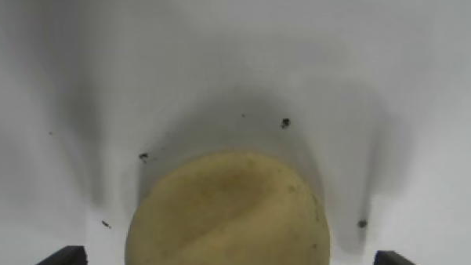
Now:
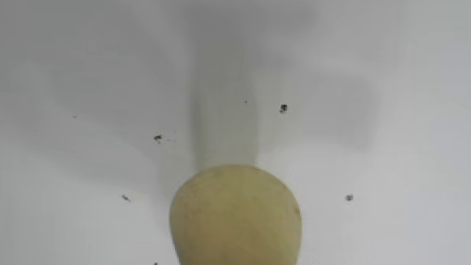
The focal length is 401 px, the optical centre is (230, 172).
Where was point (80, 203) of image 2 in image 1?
[58, 228]
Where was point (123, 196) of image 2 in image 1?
[105, 221]
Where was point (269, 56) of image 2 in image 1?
[266, 67]
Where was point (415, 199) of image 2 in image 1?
[430, 223]
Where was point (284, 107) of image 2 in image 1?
[286, 121]
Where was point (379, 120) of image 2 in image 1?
[390, 136]
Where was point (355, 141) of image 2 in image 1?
[363, 160]
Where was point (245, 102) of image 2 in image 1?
[240, 117]
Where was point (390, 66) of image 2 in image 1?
[402, 76]
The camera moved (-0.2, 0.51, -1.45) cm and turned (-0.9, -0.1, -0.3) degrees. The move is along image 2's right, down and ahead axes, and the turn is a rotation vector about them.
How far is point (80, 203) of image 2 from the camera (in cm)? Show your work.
Same point in image 1: (58, 228)
Lens distortion: small
Without the rotation = (58, 228) rotated by (0.9, 0.1, 0.3) degrees = (59, 221)
Shift in x = 59 - 80 = -21 px
Pixels from centre = 59 - 230 = -171 px
Depth = (focal length * move right - pixels from centre * move ahead) / shift = (401 * (-0.2) - (-171) * (-1.45)) / (-21) = (-80.2 - 247.95) / (-21) = -328.15 / (-21) = 15.6 cm
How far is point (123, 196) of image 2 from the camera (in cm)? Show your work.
Same point in image 1: (105, 221)
Lens distortion: small
Without the rotation = (105, 221) rotated by (0.9, 0.1, 0.3) degrees = (106, 214)
Shift in y = 214 - 196 = 18 px
Pixels from centre = 214 - 172 = 42 px
Depth = (focal length * move down - pixels from centre * move ahead) / shift = (401 * 0.51 - 42 * (-1.45)) / 18 = (204.51 - (-60.9)) / 18 = 265.41 / 18 = 14.7 cm
